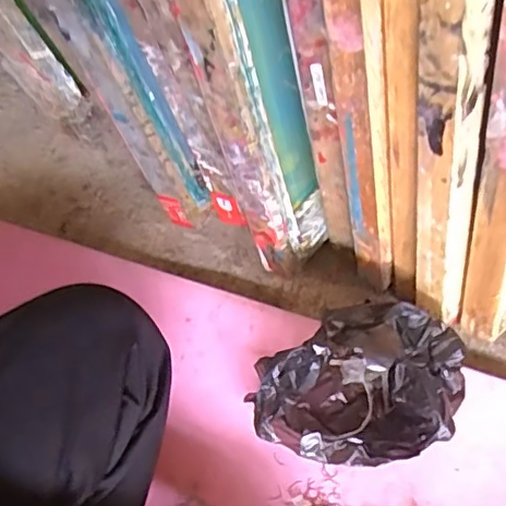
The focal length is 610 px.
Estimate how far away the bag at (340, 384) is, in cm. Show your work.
Edge pixels: (245, 396), (465, 396)
Real size: about 20.9 cm
Size in pixels = 465 - 245 = 220 px
Distance = focal length * real size / size in pixels = 610 * 20.9 / 220 = 58.0 cm
